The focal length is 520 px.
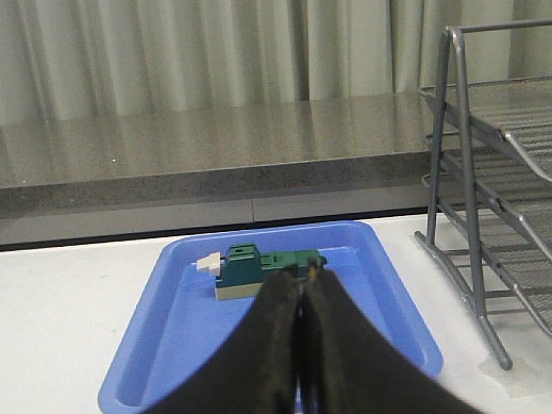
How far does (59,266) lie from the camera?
27.64 inches

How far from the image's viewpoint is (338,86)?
49.72 inches

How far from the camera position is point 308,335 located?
10.5 centimetres

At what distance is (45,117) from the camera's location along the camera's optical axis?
1286mm

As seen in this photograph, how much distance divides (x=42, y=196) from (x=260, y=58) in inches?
26.42

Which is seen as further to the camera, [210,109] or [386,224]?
[210,109]

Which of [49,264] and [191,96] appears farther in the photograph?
[191,96]

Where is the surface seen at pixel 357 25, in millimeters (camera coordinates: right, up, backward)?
(189, 420, -1185)

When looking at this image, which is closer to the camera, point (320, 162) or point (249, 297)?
point (249, 297)

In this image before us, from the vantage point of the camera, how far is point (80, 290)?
63.1cm

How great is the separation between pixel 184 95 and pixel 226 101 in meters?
0.100

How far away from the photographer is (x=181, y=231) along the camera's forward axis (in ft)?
2.520

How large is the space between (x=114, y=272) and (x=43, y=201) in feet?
0.556

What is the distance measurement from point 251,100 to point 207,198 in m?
0.570

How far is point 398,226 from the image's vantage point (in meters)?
0.719

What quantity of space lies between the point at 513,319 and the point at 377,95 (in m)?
0.832

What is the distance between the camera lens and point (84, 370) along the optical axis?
48.3 centimetres

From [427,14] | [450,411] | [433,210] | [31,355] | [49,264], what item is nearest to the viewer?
[450,411]

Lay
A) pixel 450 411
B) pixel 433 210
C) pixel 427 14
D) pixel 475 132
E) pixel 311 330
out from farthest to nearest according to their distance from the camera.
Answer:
pixel 427 14 → pixel 433 210 → pixel 475 132 → pixel 311 330 → pixel 450 411

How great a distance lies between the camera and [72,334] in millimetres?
543

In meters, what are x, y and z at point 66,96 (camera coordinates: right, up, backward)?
(-0.492, 0.261, -1.249)

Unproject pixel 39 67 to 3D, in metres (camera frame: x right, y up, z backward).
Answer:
(-0.549, 0.325, -1.237)

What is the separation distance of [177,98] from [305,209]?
618mm
